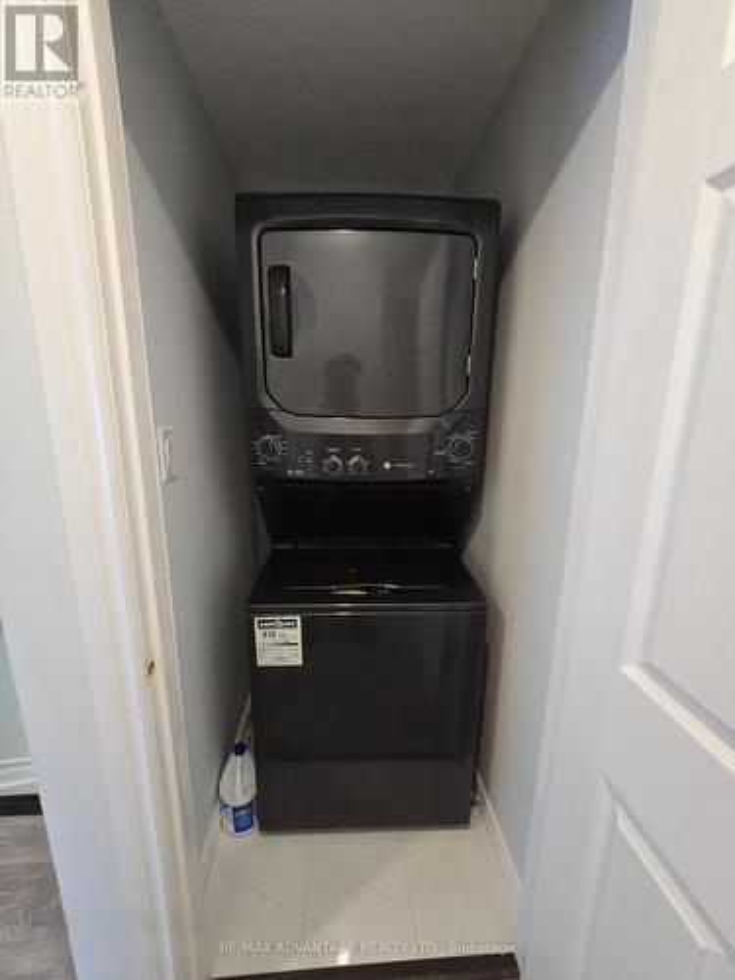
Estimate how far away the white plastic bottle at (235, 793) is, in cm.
156.0
